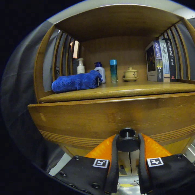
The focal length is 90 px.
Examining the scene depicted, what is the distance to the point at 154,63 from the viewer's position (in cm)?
32.9

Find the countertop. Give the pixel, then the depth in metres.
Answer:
[126, 90], 0.178 metres

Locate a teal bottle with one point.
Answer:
(113, 71)

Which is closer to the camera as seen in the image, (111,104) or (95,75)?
(111,104)

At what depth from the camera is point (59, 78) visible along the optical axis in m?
0.305

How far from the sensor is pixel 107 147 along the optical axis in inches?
4.03

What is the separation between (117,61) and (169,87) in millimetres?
415

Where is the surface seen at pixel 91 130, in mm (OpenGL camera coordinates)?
(-17, -73, -165)

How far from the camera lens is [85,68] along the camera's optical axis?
1.837ft

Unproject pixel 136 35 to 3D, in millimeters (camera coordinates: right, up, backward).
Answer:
(205, 486, -412)

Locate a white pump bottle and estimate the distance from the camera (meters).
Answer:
(80, 66), 0.487 meters

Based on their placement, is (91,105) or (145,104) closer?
(145,104)

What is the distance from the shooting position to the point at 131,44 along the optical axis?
444mm

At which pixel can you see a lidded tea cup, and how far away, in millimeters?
[130, 73], 420 millimeters

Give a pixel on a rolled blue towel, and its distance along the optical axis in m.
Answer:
(75, 81), 0.284 m

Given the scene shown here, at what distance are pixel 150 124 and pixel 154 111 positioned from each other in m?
0.030

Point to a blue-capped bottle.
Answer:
(100, 71)

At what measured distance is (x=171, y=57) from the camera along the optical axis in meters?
0.261

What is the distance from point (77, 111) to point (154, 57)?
41.2 centimetres

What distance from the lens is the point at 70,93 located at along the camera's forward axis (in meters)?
0.257

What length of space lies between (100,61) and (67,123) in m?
0.478

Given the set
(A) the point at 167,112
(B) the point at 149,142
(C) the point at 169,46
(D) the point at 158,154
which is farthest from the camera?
(C) the point at 169,46

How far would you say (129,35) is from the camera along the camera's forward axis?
42.5cm
